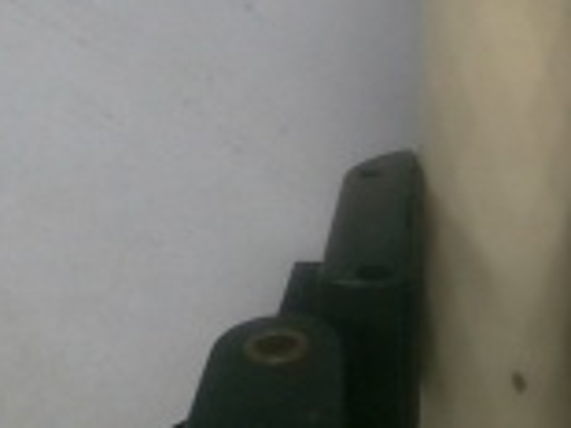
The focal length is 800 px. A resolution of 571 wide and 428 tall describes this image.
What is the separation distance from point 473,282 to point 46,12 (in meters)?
0.104

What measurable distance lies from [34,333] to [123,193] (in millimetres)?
26

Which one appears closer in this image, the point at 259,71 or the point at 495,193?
the point at 495,193

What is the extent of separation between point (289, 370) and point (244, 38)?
0.295 feet

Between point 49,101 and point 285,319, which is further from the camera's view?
point 49,101

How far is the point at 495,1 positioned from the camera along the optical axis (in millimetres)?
89

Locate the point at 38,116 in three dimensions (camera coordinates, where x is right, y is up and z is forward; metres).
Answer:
(-0.042, 0.017, 0.150)

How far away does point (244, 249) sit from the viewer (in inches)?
5.34

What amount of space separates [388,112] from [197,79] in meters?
0.035

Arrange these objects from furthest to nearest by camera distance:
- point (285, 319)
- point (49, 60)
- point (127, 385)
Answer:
point (49, 60)
point (127, 385)
point (285, 319)

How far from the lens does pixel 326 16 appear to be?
0.481ft

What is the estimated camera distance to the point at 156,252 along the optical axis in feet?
0.453

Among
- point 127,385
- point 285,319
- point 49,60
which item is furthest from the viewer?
point 49,60

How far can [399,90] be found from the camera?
14.0cm

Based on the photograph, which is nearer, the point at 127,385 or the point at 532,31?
the point at 532,31

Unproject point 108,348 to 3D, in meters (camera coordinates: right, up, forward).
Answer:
(-0.027, -0.021, 0.134)

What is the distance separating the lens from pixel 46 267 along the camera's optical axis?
14.1cm

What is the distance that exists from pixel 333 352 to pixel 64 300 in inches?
3.02

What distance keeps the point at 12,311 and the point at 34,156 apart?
1.06 inches

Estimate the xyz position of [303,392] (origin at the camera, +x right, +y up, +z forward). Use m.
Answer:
(0.002, -0.015, 0.068)

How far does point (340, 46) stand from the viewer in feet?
0.474

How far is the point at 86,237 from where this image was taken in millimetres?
141

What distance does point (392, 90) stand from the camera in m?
0.140
